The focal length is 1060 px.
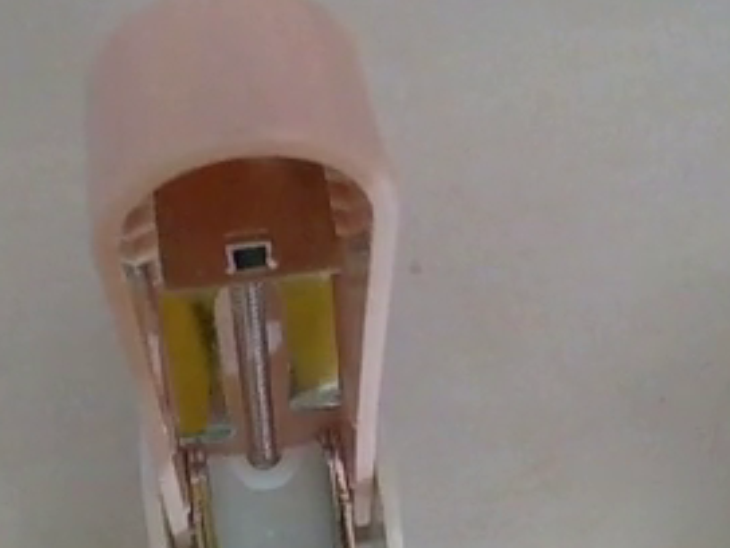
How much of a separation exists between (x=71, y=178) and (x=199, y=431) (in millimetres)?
46

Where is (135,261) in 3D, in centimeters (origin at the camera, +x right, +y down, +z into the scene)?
(-1.8, -0.1, 8.3)

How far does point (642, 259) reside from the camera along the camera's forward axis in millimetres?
144

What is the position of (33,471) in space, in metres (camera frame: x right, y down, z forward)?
(-0.042, 0.025, 0.131)

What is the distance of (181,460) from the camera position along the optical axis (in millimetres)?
107

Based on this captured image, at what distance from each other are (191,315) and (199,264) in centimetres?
1.2

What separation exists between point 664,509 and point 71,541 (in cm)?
7.8

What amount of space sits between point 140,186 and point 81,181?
6.5 cm

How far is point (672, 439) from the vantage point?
0.143 metres

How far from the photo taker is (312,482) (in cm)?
11.2

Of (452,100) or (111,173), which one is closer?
(111,173)

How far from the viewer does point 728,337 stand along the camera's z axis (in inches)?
5.69

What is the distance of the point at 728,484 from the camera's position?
0.470ft

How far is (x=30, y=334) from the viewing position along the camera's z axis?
132mm

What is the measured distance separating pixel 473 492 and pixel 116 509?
0.046 meters

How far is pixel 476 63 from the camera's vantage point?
0.467ft

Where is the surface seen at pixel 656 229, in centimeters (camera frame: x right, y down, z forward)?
(3.8, -0.6, 14.4)

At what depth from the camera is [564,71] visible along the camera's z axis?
0.144 m

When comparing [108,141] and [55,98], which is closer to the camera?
[108,141]

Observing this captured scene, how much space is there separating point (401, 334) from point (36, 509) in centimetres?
5.2
